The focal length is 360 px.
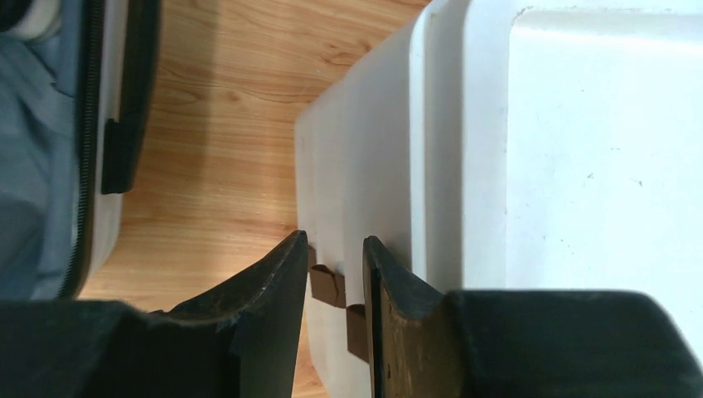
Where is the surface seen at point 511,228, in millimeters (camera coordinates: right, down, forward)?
(59, 11, 127)

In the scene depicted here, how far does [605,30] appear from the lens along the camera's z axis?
12.6 cm

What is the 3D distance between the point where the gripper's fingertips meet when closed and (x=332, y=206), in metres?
0.077

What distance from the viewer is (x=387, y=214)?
0.147m

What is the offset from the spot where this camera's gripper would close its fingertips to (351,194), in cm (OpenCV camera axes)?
(0.8, -1.9, 4.1)

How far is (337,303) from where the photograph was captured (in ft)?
0.688

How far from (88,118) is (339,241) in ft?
0.494

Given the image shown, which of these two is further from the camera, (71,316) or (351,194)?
(351,194)

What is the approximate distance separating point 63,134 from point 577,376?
245 millimetres

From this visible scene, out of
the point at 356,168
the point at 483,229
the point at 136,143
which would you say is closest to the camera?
the point at 483,229

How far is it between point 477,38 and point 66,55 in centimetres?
21.3

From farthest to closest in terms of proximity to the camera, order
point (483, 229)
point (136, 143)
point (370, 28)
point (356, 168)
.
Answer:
point (370, 28) > point (136, 143) > point (356, 168) > point (483, 229)

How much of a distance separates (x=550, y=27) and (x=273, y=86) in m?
0.250

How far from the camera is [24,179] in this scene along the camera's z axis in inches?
9.77

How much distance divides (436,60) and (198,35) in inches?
10.22

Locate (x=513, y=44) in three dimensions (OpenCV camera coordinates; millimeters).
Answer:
(55, -51, 118)

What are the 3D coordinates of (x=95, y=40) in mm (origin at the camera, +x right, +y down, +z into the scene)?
(-132, -82, 184)

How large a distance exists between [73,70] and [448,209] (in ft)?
0.673

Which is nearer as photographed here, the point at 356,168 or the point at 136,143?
the point at 356,168

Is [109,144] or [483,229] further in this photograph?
[109,144]

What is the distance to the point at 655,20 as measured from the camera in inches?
4.97

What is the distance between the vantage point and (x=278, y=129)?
329mm

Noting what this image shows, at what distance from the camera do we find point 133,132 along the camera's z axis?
227 mm

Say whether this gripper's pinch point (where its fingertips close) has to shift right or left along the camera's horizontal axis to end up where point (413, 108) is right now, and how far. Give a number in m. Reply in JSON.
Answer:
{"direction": "right", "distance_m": 0.029}

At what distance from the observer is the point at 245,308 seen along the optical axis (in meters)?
0.071

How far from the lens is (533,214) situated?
5.08 inches

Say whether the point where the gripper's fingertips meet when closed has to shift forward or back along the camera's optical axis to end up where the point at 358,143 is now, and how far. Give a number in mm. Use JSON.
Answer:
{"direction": "forward", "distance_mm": 27}
